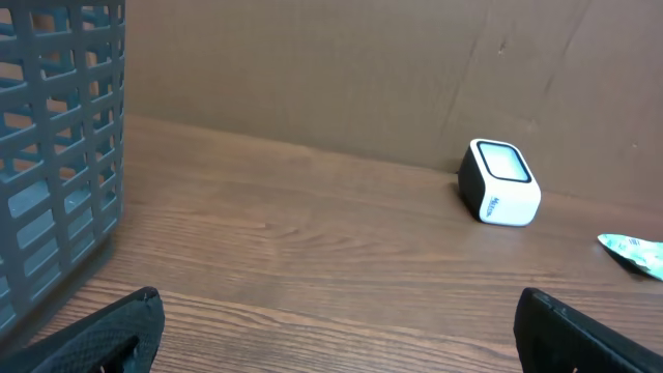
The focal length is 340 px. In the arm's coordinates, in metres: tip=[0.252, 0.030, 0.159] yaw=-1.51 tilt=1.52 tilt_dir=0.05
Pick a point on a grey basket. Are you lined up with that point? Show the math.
Grey basket: at (60, 34)
Spot straight below the gripper: below the image
Error right in the image ≈ -0.158 m
Error up in the image ≈ 0.134 m
Image right, in the arm's axes = (cos(yaw), sin(yaw)) = (cos(-1.51), sin(-1.51)) = (0.061, -0.998)
Image up, in the arm's axes = (-sin(yaw), cos(yaw)) = (0.998, 0.061)
Move = error right × image right + error up × image up = -0.158 × (0.061, -0.998) + 0.134 × (0.998, 0.061) = (0.124, 0.166) m
Target = tip + move = (0.252, 0.030) + (0.124, 0.166) = (0.376, 0.196) m
Distance to move = √(0.124² + 0.166²) = 0.207 m
Lined up (within 0.02 m)? 0.207 ≥ 0.02, so no
